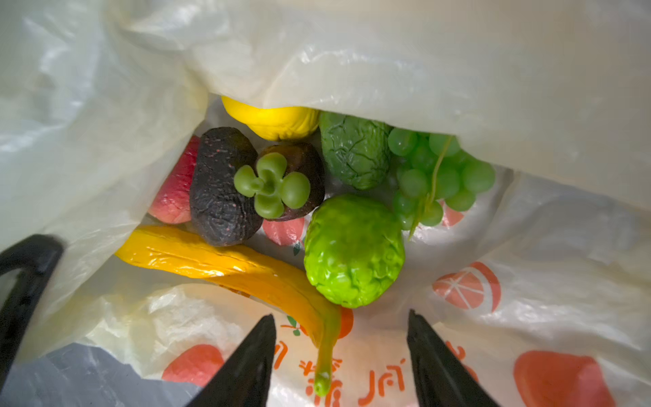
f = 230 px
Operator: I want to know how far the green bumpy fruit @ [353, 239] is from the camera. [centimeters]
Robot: The green bumpy fruit @ [353, 239] sits about 14.0 centimeters away.
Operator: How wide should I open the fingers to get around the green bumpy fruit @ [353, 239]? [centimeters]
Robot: About 6.6 centimeters.
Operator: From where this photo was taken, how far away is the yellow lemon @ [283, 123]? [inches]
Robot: It's roughly 5.5 inches from the lens.
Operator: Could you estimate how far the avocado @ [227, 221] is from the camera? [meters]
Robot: 0.160 meters or so.
